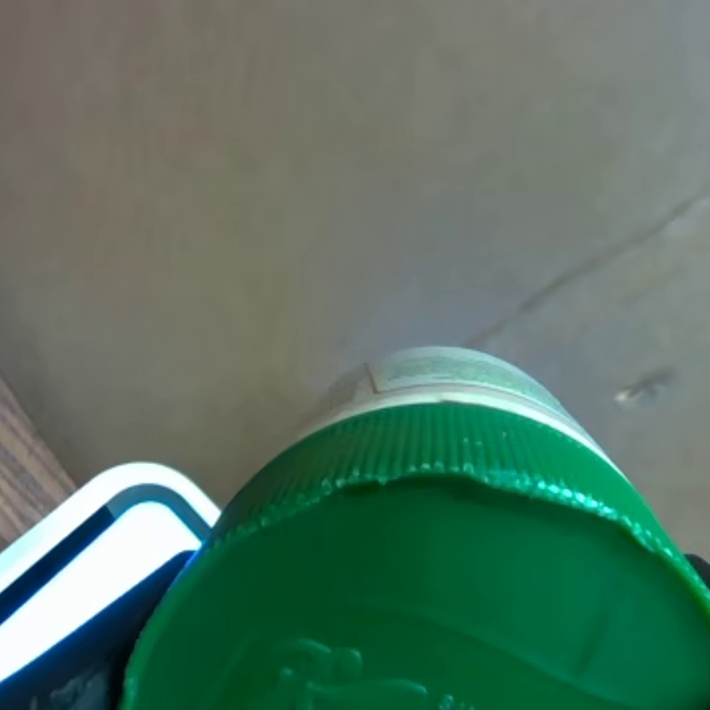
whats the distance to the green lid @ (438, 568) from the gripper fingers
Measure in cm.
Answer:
3.4 cm.
